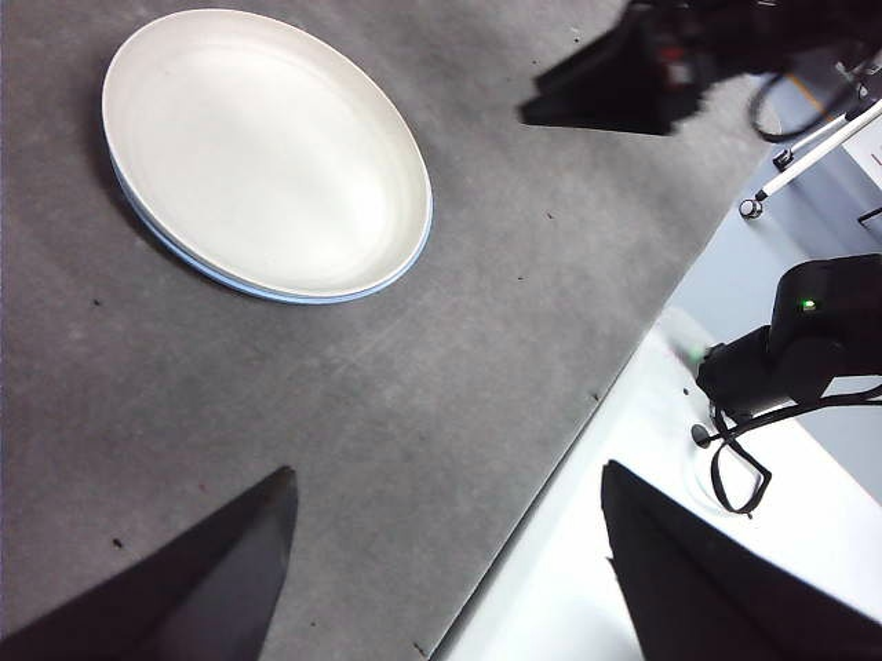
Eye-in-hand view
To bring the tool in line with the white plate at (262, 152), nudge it left.
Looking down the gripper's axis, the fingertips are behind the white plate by thirty-two centimetres.
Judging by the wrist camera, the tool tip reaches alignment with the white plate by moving up.
